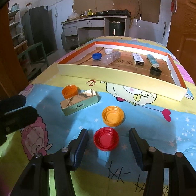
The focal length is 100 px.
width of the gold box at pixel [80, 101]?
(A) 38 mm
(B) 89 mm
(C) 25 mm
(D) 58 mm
C
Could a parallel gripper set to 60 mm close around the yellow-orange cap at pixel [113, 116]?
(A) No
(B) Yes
B
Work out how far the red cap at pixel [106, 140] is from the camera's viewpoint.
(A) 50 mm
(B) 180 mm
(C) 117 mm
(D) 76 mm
C
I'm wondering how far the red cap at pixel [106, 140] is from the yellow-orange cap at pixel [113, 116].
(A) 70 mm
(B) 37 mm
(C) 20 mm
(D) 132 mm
B
